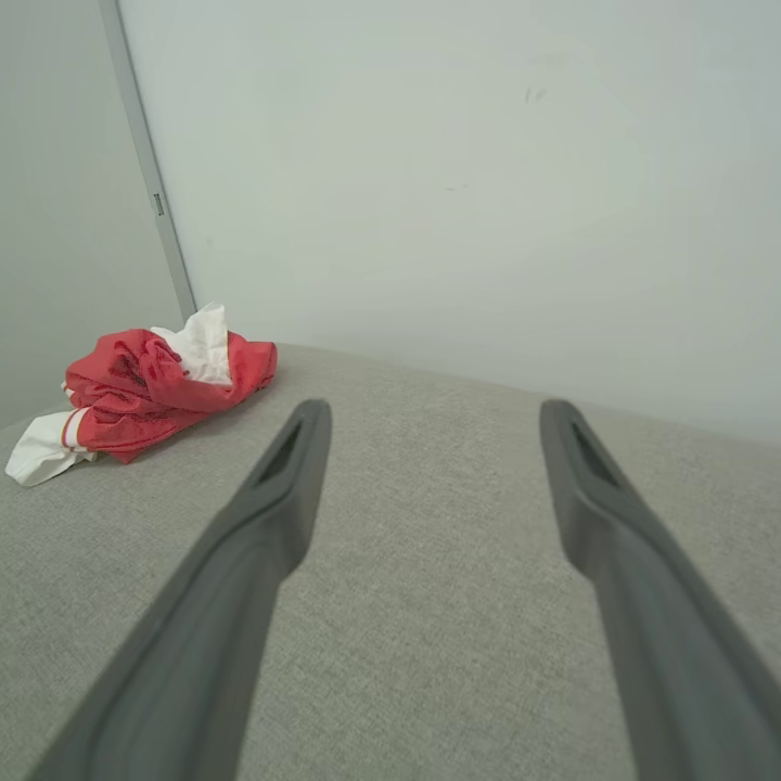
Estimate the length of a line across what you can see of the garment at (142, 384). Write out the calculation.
Actual size ≈ 21.2 cm
Edges: (9, 456), (237, 334)
Size in pixels = √((237 - 9)² + (456 - 334)²) = 259 px
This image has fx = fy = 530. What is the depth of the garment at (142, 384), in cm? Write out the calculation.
Distance from the camera = focal length × actual size / size in pixels = 530 × 21.2 / 259 = 43.4 cm
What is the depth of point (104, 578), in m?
0.292
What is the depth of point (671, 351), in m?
0.547
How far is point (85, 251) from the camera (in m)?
0.847
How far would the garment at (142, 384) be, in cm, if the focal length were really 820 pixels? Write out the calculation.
Distance from the camera = focal length × actual size / size in pixels = 820 × 21.2 / 259 = 67.1 cm
